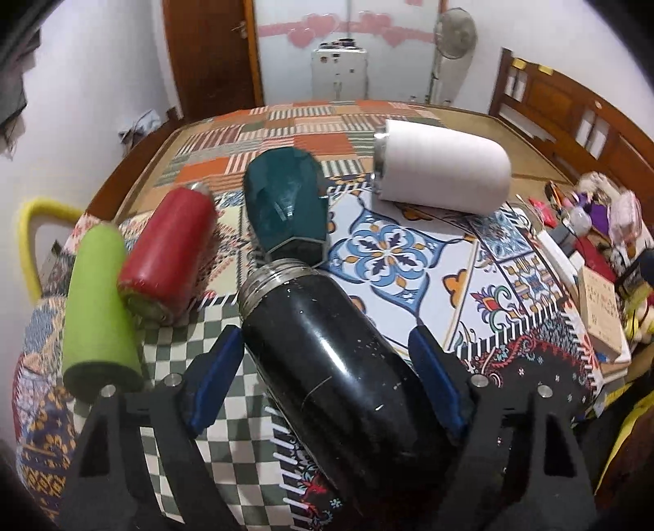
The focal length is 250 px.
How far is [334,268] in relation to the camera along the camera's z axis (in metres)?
0.200

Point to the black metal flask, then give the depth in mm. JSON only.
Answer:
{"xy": [327, 360], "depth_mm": 91}

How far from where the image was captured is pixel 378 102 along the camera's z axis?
108.9 centimetres

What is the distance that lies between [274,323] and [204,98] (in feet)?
9.282

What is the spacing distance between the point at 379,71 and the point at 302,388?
2231mm

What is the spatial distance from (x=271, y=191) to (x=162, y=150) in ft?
3.402

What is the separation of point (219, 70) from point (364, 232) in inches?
104.53

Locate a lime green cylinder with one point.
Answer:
(98, 311)

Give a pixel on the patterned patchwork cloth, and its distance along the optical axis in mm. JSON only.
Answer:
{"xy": [470, 286], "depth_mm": 184}

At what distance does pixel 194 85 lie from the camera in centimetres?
180.7

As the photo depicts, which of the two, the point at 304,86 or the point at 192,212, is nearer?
the point at 192,212

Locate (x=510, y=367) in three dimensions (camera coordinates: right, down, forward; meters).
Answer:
(0.134, 0.076, 0.136)

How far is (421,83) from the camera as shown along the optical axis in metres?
1.659

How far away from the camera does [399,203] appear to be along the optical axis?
0.825 feet

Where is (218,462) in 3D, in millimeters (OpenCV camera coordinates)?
(-66, 121, 105)

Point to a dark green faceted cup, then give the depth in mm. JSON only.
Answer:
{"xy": [284, 204], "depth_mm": 165}

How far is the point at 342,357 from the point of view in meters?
0.092

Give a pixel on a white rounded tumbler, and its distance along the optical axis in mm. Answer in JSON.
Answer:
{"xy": [444, 174], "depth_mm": 192}

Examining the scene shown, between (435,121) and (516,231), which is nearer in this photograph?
(516,231)

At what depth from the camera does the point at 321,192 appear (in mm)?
189

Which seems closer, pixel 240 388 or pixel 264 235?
pixel 240 388

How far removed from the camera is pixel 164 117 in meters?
1.798

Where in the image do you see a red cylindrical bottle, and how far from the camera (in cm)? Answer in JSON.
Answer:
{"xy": [168, 253], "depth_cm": 15.2}
